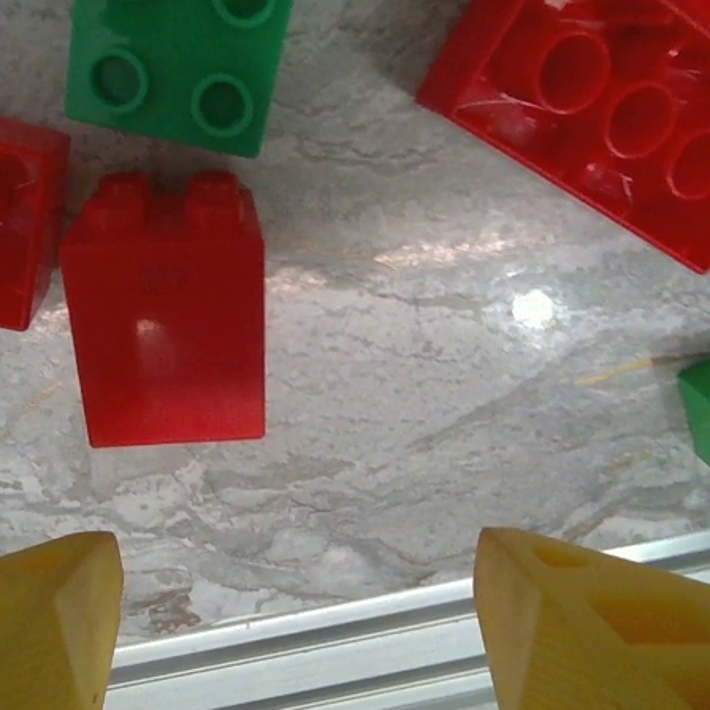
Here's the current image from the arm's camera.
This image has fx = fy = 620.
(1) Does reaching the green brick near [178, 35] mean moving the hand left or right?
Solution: left
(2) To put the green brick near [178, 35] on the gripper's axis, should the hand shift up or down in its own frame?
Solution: up
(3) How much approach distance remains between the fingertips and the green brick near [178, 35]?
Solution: 0.033 meters
